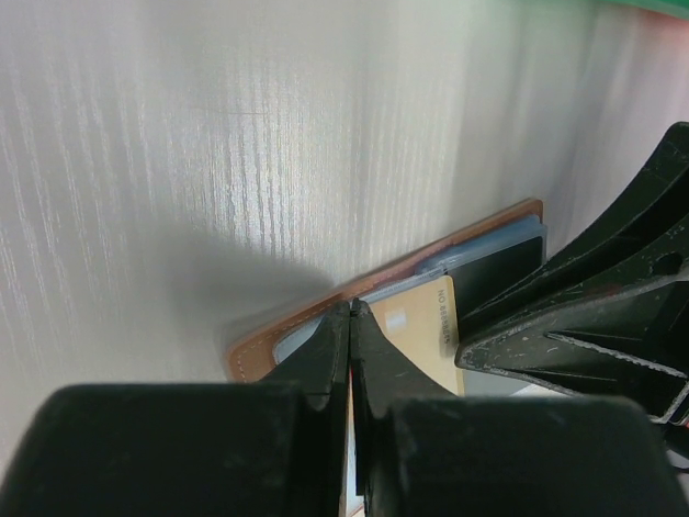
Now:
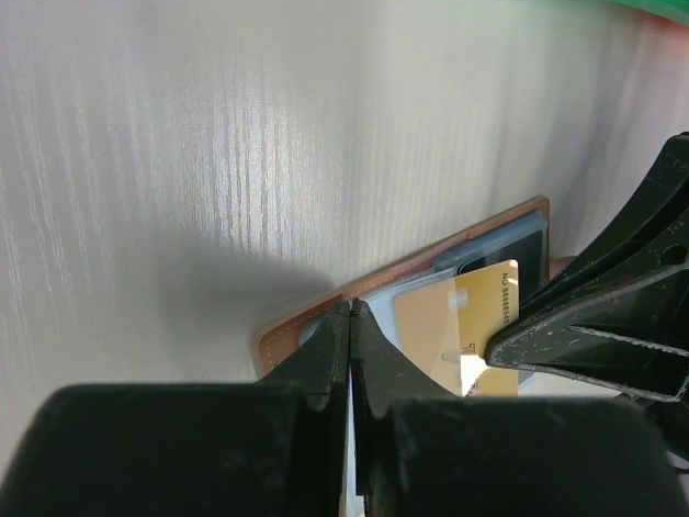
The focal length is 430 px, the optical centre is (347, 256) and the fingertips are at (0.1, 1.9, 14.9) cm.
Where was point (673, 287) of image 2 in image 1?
[664, 299]
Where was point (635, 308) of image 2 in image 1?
[623, 319]
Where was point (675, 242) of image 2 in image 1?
[671, 249]
